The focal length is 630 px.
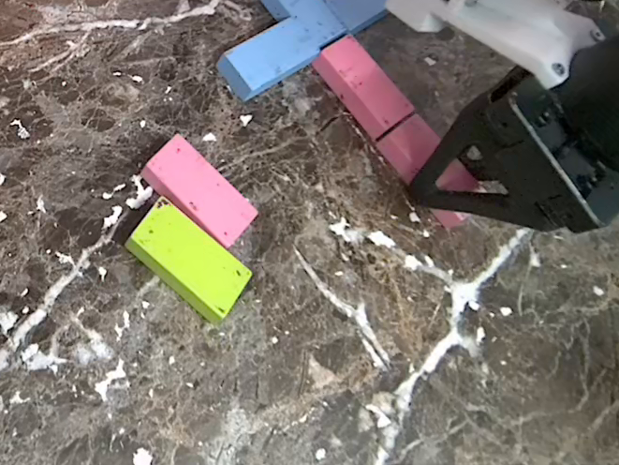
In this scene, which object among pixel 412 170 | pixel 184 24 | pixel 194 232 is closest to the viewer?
pixel 194 232

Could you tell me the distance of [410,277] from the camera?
41.1 cm

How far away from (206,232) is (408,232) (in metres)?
0.131

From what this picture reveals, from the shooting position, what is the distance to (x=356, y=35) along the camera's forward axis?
1.511 feet

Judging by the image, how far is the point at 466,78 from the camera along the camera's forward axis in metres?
0.490

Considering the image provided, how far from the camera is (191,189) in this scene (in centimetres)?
34.5

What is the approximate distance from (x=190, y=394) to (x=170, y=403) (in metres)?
0.011

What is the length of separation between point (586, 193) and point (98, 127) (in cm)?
23.2

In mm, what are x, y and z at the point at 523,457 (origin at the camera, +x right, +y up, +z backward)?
(98, -105, -404)

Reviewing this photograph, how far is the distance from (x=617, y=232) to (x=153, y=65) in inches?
12.08

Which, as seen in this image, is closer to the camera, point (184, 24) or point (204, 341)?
point (204, 341)

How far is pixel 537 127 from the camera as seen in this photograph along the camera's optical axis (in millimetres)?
334

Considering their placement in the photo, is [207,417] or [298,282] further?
[298,282]

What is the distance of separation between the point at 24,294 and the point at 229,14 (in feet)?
0.735

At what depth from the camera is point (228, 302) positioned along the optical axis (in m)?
0.334

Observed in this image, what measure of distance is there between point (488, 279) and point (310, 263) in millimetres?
110

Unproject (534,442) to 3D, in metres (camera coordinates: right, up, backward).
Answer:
(0.105, -0.099, -0.410)

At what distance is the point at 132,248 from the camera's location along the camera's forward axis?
1.072ft

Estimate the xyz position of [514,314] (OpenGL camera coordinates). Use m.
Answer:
(0.105, -0.040, -0.435)

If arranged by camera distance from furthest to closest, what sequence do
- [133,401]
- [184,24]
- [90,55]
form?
[184,24]
[90,55]
[133,401]

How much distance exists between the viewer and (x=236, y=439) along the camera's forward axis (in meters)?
0.330

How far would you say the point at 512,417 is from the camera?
1.343ft

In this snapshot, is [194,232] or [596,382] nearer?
[194,232]
